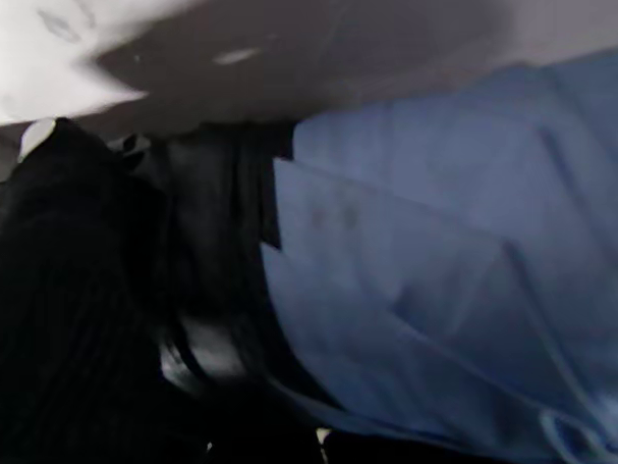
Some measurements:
Q1. Guess how far the umbrella near [488, 256] is from the lens. I need it in cm. Format: JSON
A1. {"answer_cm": 8.2}

Q2. Can you tell how far the surface at [30, 36] is from the camera? I need it in cm. Format: JSON
A2. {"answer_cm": 9.7}

Q3. Taking 4cm as the threshold, is the surface at [578, 344] beyond it from the camera? Format: JSON
A3. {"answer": true}

Q4. Compute the depth of the surface at [217, 238] in camera coordinates. I need it in cm. Format: JSON
A4. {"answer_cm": 9.9}

Q5. Determine whether the surface at [344, 213] is positioned at a distance of less than 12cm from the camera. Format: JSON
A5. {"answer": true}

Q6. For this image, determine the depth of the surface at [600, 235]. I need it in cm. Format: JSON
A6. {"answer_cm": 7.9}

